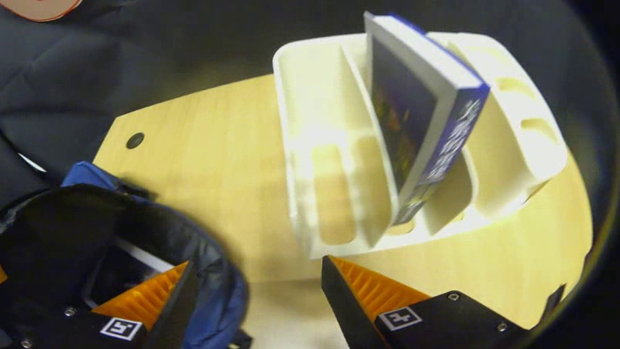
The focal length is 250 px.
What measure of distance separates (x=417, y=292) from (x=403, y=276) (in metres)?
0.208

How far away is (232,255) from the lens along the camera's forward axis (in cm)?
31.9

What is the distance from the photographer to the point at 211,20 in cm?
35.8

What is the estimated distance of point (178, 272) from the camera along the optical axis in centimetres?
11.8

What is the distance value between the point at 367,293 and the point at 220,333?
23.1 cm

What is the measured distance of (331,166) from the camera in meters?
0.377

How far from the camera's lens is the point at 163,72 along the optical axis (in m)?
0.460

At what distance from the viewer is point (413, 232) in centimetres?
31.0

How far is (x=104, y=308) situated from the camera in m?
0.065

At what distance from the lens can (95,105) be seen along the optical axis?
1.566 ft

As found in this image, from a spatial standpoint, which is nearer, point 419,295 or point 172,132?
point 419,295

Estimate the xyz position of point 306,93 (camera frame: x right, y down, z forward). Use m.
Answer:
(-0.001, -0.125, 0.328)

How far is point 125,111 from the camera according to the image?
1.807 ft

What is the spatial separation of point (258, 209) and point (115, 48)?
0.511 metres

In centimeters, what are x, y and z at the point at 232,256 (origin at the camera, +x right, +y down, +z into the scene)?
(-10.1, 13.1, 31.9)

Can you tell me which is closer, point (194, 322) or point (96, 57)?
point (194, 322)

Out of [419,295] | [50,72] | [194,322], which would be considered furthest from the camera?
[50,72]

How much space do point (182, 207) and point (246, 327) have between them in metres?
0.241

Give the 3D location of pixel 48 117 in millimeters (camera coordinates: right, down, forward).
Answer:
(-745, -181, 399)

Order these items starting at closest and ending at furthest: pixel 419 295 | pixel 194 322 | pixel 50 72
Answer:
1. pixel 419 295
2. pixel 194 322
3. pixel 50 72

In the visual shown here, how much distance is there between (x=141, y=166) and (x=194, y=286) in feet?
1.407

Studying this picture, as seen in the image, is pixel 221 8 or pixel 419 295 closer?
pixel 419 295

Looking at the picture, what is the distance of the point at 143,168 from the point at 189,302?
0.432m
